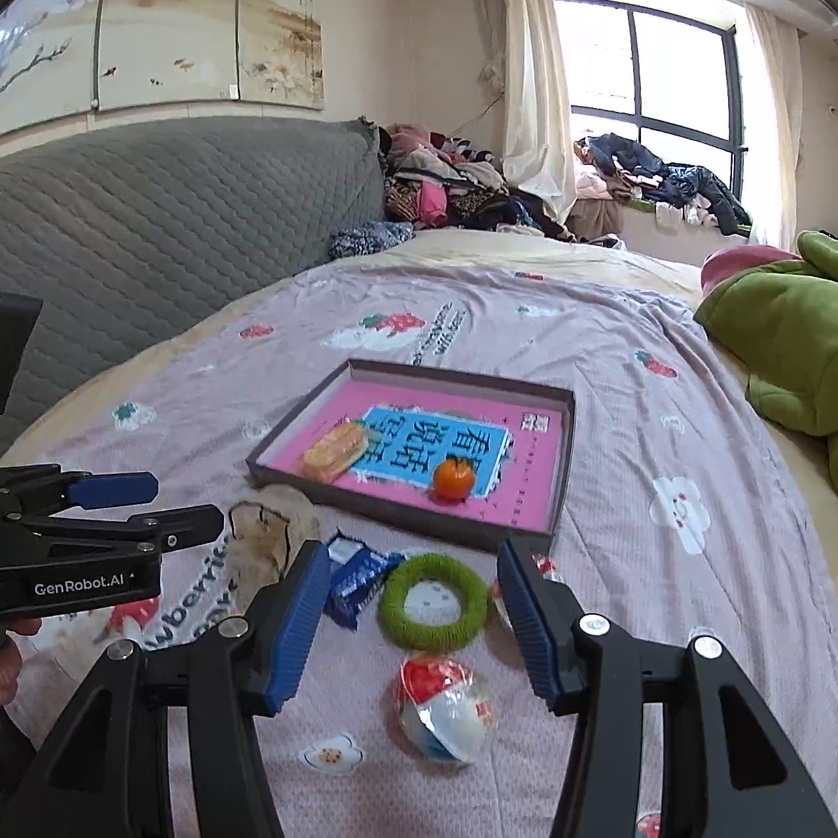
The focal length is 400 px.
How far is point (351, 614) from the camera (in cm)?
25.5
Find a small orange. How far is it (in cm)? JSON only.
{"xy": [454, 476], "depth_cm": 35.3}
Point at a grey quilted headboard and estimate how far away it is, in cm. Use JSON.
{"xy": [142, 227], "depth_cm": 66.1}
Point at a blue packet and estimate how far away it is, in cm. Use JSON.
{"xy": [360, 579], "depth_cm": 26.6}
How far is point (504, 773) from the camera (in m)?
0.17
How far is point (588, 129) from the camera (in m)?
2.18
